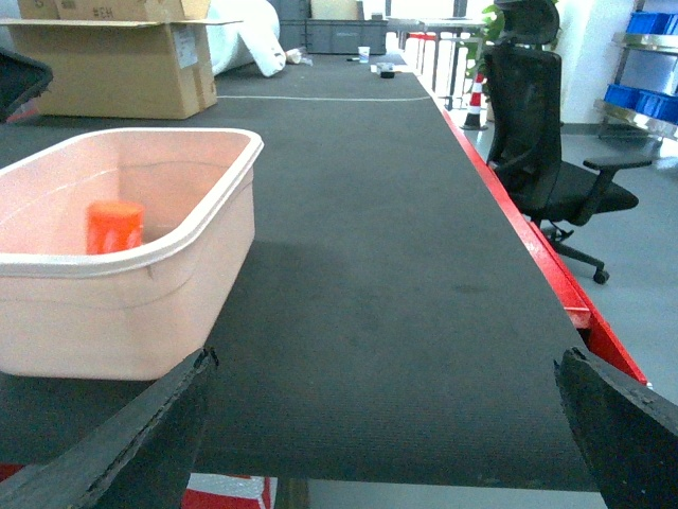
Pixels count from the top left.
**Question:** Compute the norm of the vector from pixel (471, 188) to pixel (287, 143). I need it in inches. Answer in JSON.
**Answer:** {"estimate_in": 18.4}

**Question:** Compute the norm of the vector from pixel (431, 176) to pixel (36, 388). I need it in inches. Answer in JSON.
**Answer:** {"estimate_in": 27.7}

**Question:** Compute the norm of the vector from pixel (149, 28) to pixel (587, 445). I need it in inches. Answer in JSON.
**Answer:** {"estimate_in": 51.5}

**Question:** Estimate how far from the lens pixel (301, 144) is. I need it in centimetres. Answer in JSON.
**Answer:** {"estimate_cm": 101.9}

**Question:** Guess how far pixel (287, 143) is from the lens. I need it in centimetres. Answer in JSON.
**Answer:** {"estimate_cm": 102.7}

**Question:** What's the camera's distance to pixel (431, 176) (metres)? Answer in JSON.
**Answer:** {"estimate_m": 0.843}

